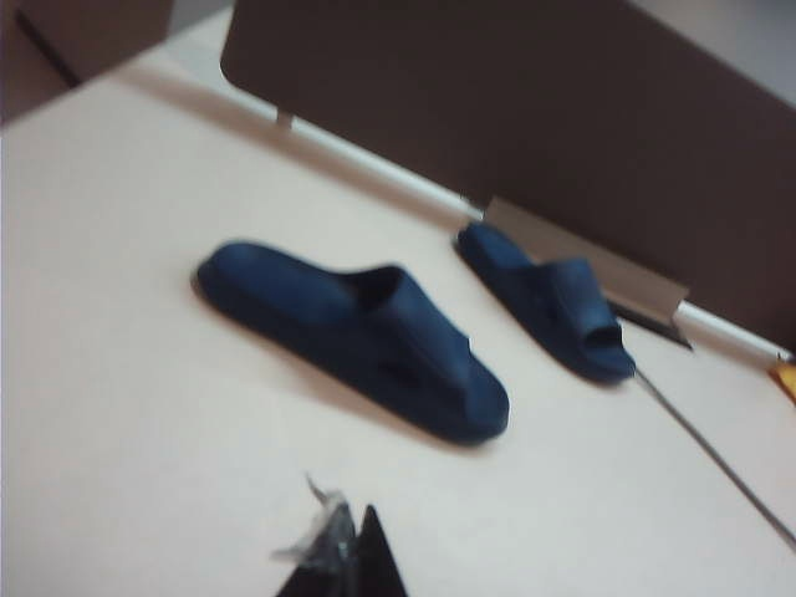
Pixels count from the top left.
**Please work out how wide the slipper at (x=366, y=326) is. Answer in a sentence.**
I'd estimate 10.5 cm.

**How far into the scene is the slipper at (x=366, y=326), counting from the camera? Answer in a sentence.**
It's 42.5 cm away.

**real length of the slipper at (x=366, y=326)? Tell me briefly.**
About 26.8 cm.

